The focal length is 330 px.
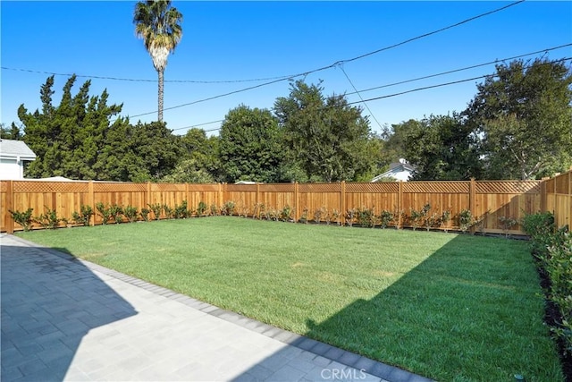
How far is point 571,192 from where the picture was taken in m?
4.89

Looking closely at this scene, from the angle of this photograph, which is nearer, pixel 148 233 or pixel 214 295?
pixel 214 295

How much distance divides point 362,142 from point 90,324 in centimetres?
1664

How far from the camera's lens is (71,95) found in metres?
23.9

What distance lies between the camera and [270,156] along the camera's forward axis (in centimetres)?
2427

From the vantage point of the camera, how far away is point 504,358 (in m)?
2.50

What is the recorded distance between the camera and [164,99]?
2236 cm

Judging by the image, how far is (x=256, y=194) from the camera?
583 inches

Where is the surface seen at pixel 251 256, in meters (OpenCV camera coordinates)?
(-0.67, 1.28, 6.41)

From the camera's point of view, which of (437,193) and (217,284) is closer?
(217,284)

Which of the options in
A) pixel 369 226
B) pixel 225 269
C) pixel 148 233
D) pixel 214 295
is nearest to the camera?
pixel 214 295

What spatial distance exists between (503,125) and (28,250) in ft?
57.8

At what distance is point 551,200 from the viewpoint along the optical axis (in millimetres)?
7473

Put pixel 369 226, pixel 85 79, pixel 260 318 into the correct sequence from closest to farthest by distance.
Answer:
pixel 260 318
pixel 369 226
pixel 85 79

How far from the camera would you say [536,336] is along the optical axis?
2.87 metres

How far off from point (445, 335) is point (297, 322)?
1.34 m

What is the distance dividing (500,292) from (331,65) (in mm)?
10726

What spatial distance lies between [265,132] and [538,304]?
21951mm

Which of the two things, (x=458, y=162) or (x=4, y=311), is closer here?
(x=4, y=311)

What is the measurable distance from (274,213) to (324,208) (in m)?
2.43

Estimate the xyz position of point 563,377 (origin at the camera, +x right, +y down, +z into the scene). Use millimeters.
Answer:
(1883, 1262, 2221)

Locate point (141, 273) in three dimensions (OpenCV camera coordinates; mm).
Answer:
(-2262, 1289, 5129)

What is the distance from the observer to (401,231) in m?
10.3
